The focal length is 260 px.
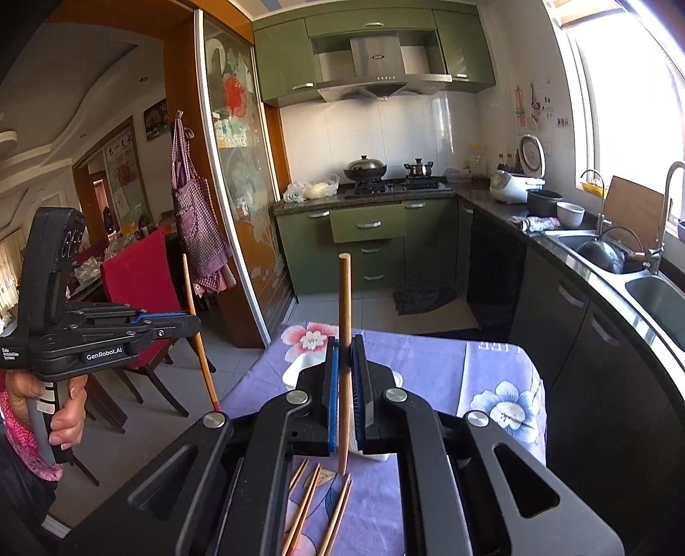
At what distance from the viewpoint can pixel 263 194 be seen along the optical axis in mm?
1684

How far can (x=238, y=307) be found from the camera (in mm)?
1519

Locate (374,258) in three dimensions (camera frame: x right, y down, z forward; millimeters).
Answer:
(244, -174, 1885)

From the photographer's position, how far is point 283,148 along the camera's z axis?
2.025 meters

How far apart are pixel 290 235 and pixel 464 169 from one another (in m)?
1.573

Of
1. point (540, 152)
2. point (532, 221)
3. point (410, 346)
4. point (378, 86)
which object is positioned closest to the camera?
point (410, 346)

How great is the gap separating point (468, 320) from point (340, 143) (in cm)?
170.8

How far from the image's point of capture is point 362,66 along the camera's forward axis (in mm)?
1426

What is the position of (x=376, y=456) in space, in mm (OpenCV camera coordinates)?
(54, 260, 330)

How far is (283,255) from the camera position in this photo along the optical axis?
199.9cm

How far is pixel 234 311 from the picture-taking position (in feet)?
5.082

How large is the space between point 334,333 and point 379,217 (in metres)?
1.166

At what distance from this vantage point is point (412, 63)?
1.569m

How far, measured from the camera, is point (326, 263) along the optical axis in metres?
1.947

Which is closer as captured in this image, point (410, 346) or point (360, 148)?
point (410, 346)

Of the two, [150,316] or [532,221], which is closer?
[150,316]

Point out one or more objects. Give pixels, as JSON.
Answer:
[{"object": "paler chopstick", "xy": [343, 325]}]

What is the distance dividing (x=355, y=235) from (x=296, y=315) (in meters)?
0.775
